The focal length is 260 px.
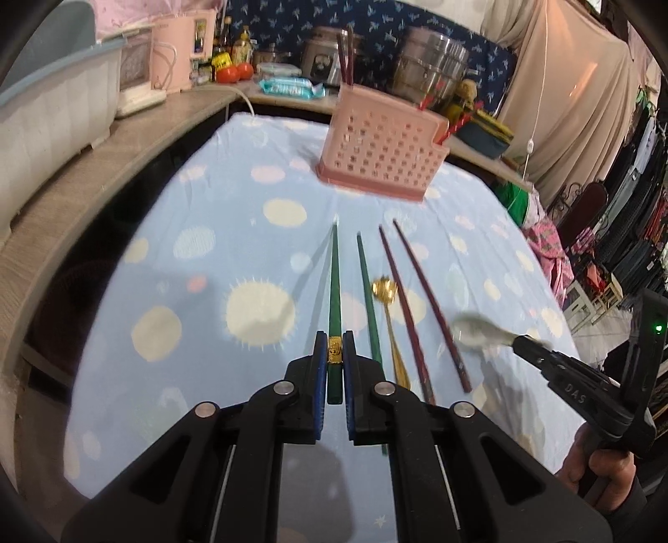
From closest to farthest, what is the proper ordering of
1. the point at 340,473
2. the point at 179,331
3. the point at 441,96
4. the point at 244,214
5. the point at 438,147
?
the point at 340,473
the point at 179,331
the point at 244,214
the point at 438,147
the point at 441,96

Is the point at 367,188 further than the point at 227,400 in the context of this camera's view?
Yes

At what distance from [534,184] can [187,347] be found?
5.614 ft

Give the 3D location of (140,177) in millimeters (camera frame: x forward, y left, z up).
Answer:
(281, 287, 138)

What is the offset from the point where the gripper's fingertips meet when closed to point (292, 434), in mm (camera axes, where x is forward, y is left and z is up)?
(-70, 12, -11)

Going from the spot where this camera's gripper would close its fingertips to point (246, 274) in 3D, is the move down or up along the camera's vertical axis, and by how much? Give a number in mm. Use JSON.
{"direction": "up", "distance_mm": 32}

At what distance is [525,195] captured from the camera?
885 mm

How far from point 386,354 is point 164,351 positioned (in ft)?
0.63

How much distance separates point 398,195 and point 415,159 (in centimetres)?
6.8

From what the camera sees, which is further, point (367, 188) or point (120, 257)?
point (367, 188)

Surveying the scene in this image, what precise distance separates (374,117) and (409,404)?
1.088 ft

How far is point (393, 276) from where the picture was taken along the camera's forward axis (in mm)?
281

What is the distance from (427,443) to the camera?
0.05 meters

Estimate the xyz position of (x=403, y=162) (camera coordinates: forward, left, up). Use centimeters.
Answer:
(35.4, -10.4, 16.4)

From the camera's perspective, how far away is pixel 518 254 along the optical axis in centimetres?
41.3

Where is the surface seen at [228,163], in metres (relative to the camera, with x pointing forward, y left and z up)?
(0.340, 0.161, 0.163)

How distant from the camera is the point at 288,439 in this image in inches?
2.43

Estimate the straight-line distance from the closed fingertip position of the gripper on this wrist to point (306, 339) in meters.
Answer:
0.09

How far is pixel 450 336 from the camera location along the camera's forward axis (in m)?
0.25

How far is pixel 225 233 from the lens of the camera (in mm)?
258

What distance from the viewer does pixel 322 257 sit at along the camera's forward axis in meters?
0.27

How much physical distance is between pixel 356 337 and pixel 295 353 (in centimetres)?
5.7

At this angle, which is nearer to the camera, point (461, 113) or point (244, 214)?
point (244, 214)

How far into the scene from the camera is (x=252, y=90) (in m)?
0.62

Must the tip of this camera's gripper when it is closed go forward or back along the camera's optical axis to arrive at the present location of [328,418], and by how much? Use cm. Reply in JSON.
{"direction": "forward", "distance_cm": 4.2}

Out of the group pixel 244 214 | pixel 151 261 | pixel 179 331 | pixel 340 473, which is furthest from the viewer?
pixel 244 214

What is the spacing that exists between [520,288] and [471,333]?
179 mm
